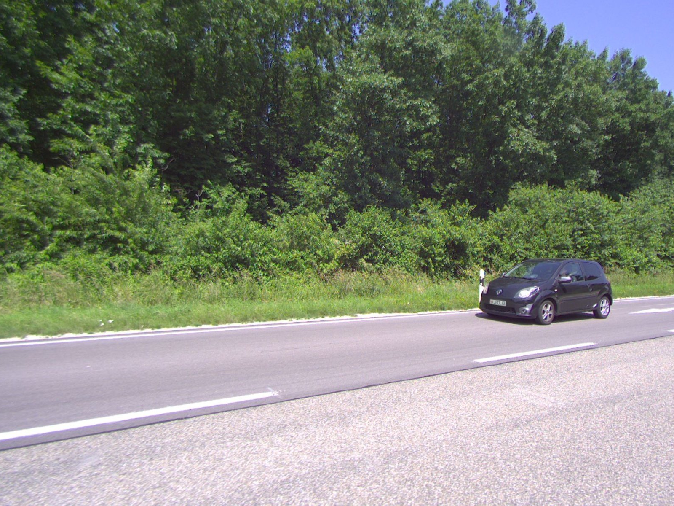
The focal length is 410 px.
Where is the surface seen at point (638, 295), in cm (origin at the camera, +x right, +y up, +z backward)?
(1111, -152, -1493)

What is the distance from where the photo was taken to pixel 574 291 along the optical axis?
993 centimetres

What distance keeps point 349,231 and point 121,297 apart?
8644 mm

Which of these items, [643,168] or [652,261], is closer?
[652,261]

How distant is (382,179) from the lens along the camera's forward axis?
922 inches

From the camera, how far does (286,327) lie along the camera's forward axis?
776 centimetres

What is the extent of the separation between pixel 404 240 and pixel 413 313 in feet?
23.2

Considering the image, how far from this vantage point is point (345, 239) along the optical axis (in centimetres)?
1573

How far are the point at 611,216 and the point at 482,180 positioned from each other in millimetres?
10048

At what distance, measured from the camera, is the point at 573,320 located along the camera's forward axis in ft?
30.0

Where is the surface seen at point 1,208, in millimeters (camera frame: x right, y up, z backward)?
(-8280, 1066, -10515)

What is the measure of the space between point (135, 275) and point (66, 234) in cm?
289

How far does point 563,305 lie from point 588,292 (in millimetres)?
1051

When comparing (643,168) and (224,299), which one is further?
(643,168)

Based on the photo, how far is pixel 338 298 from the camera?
11.0m

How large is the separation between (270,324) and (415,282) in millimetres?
7298

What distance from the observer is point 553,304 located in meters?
9.55

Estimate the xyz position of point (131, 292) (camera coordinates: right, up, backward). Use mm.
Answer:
(-4921, -907, -10076)

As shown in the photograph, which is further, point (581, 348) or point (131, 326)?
point (131, 326)

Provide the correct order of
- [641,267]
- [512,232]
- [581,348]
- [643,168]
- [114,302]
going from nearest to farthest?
[581,348], [114,302], [512,232], [641,267], [643,168]

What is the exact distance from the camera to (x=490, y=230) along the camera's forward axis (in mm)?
19749

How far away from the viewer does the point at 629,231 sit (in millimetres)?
25645

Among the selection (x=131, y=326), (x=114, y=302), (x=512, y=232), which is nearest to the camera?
(x=131, y=326)
